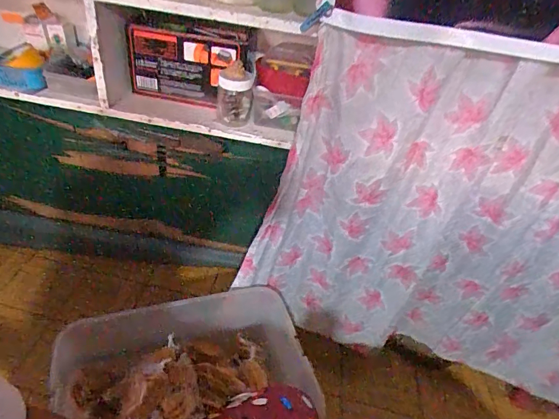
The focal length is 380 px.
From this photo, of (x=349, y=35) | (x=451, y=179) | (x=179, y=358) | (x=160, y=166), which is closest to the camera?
(x=349, y=35)

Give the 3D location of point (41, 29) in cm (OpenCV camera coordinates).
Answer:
(-56.8, -43.1, 87.1)

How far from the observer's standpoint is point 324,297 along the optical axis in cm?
102.5

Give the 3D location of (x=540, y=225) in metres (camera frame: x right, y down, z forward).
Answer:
(0.527, 0.033, 0.809)

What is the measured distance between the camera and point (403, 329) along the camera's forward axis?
1.140m

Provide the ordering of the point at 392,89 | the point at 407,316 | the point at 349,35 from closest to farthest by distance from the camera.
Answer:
the point at 349,35 → the point at 392,89 → the point at 407,316

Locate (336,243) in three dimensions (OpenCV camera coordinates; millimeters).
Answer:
(128, 77, 876)

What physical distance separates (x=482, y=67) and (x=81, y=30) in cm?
88.8

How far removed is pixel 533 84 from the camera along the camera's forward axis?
2.009 ft

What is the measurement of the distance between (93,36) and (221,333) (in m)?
0.715

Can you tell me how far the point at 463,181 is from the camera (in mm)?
738

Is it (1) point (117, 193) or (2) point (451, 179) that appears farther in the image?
(1) point (117, 193)

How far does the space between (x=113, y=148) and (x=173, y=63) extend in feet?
1.698

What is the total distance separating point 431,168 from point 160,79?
24.10 inches

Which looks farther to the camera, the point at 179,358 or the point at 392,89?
the point at 179,358

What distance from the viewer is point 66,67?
0.951m

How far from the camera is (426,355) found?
1.157 meters

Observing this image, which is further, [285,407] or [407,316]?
[407,316]

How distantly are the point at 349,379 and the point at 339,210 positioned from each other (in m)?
0.562

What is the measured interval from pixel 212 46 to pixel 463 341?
0.997 metres

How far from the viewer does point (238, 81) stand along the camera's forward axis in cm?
78.2

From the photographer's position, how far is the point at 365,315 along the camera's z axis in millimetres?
1029

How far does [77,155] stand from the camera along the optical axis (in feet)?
4.091
